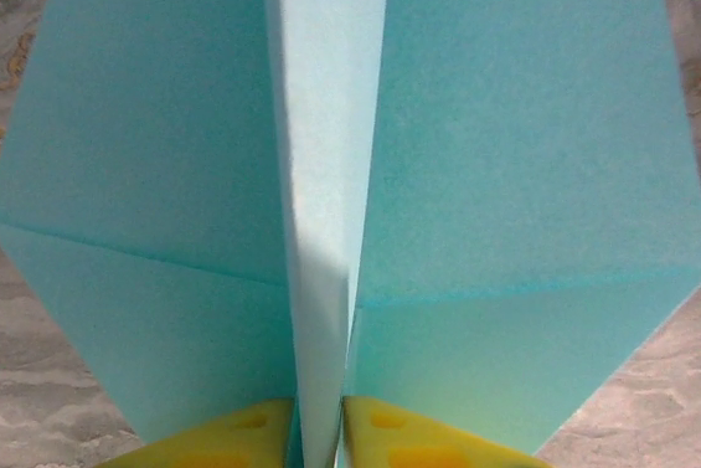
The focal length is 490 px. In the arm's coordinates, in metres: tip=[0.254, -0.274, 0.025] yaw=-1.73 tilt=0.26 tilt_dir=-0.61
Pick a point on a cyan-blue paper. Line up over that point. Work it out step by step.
Cyan-blue paper: pixel (231, 112)
Going straight down, the gripper lands at: (316, 423)
Gap right in the image ≈ -0.013 m
Gap up in the image ≈ 0.058 m
Image right, in the arm's axes = (cos(yaw), sin(yaw)) = (cos(-1.73), sin(-1.73)) = (-0.159, -0.987)
Image up, in the arm's axes = (-sin(yaw), cos(yaw)) = (0.987, -0.159)
Move = gap right × image right + gap up × image up = -0.013 × (-0.159, -0.987) + 0.058 × (0.987, -0.159) = (0.059, 0.004) m
Target = tip + move = (0.254, -0.274) + (0.059, 0.004) = (0.313, -0.270) m
Distance to move = √(0.059² + 0.004²) = 0.059 m
Lined up already (within 0.02 m)? 0.059 ≥ 0.02, so no
